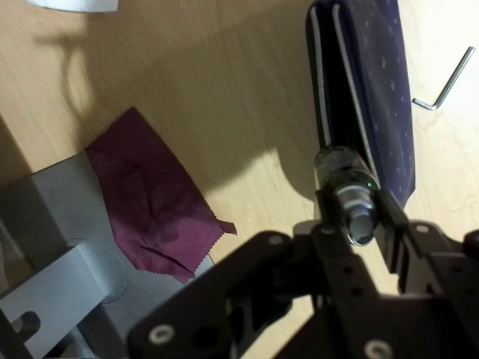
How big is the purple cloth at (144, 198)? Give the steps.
Real span ≈ 16.4 cm
Endpoints: (95, 140), (199, 263)
Span in pixels = √((199 − 95)² + (263 − 140)²) = 161 px
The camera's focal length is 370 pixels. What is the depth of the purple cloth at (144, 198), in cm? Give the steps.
Depth = focal length × real span ÷ span in pixels = 370 × 16.4 ÷ 161 = 37.7 cm
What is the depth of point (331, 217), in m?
0.142
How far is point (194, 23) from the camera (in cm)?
32.1
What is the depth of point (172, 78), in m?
0.340
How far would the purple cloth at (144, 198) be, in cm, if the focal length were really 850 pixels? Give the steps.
Depth = focal length × real span ÷ span in pixels = 850 × 16.4 ÷ 161 = 86.6 cm
